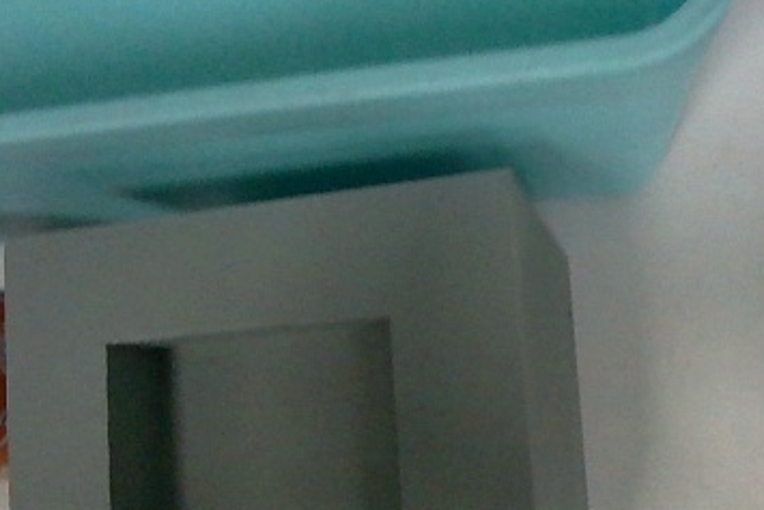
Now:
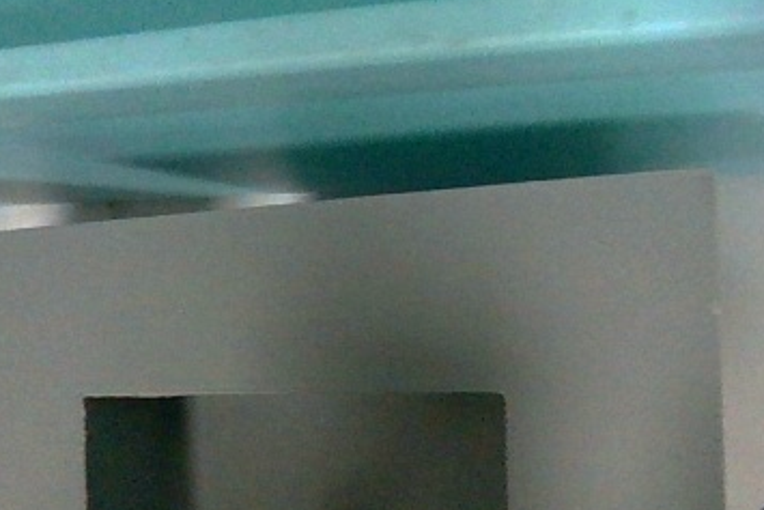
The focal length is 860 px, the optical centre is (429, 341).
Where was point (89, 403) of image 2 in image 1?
[109, 348]
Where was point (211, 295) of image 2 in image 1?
[194, 268]
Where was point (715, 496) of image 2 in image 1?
[517, 367]
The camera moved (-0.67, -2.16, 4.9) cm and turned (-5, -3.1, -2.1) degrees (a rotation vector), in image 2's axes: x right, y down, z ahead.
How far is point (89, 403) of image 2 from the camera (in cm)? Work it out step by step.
Same point in image 1: (109, 348)
Lens distortion: small
With the camera's turn undone = (109, 348) rotated by (5, 3.1, 2.1) degrees = (161, 263)
Shift in y = 263 − 403 = -140 px
Pixels from centre = 263 − 341 = -78 px
Depth = (focal length × move down − pixels from centre × move ahead) / shift = (860 × (-2.16) − (-78) × 4.9) / (-140) = (-1857.6 − (-382.2)) / (-140) = -1475.4 / (-140) = 10.5 cm
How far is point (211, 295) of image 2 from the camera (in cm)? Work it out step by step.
Same point in image 1: (194, 268)
Lens distortion: small
With the camera's turn undone = (194, 268) rotated by (5, 3.1, 2.1) degrees = (245, 185)
Shift in y = 185 − 295 = -110 px
Pixels from centre = 185 − 341 = -156 px
Depth = (focal length × move down − pixels from centre × move ahead) / shift = (860 × (-2.16) − (-156) × 4.9) / (-110) = (-1857.6 − (-764.4)) / (-110) = -1093.2 / (-110) = 9.9 cm
